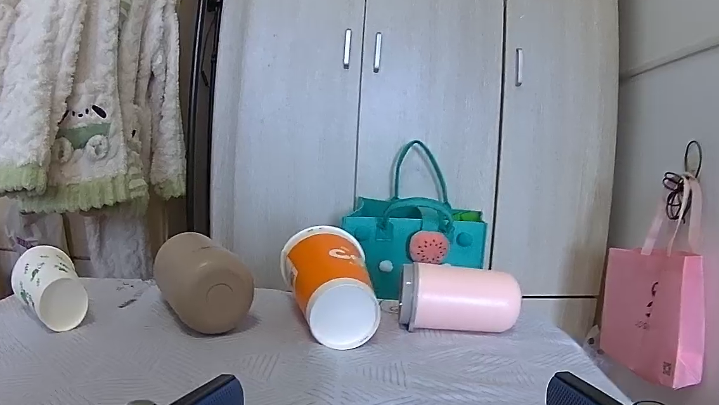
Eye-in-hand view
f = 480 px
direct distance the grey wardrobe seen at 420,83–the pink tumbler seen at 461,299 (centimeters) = 79.5
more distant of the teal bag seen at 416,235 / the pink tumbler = teal bag
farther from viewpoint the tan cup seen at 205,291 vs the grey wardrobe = grey wardrobe
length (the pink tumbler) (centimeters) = 11.3
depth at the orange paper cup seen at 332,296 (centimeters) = 37.5
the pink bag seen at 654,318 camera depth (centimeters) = 86.9
